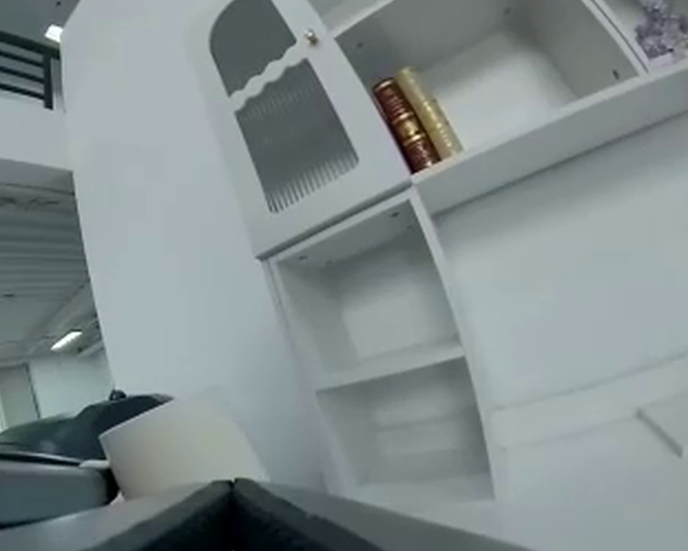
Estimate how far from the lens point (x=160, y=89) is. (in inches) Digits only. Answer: 43.1
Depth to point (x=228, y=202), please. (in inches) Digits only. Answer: 37.3
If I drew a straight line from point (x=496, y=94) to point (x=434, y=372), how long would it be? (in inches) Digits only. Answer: 23.9
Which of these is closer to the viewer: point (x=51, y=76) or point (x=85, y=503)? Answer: point (x=85, y=503)
